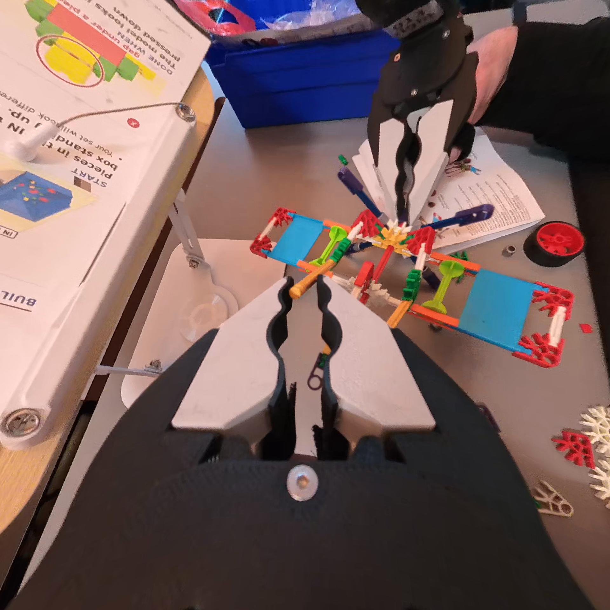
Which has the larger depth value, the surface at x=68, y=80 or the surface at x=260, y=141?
surface at x=260, y=141
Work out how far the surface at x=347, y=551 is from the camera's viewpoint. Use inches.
1.6
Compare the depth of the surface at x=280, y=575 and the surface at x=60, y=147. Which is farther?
surface at x=60, y=147
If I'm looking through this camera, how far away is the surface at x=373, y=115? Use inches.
10.0
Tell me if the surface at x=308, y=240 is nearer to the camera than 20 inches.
yep
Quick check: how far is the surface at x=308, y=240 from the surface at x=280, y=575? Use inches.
8.3
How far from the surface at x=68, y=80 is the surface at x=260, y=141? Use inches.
11.8
